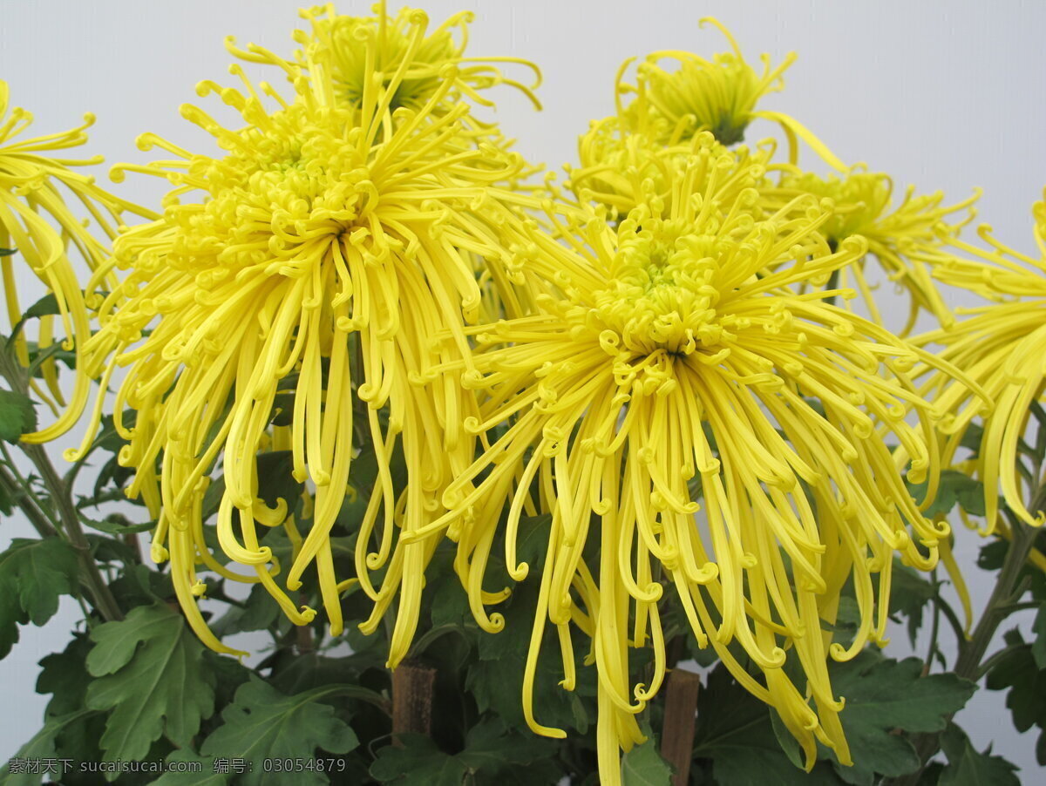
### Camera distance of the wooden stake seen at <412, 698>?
about 59.7 centimeters

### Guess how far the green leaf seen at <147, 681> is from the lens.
about 58.0 centimeters

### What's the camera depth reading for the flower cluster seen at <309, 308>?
about 50.3 centimeters

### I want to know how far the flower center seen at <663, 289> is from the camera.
about 50.5 centimeters

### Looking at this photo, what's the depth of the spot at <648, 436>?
about 50.0 centimeters

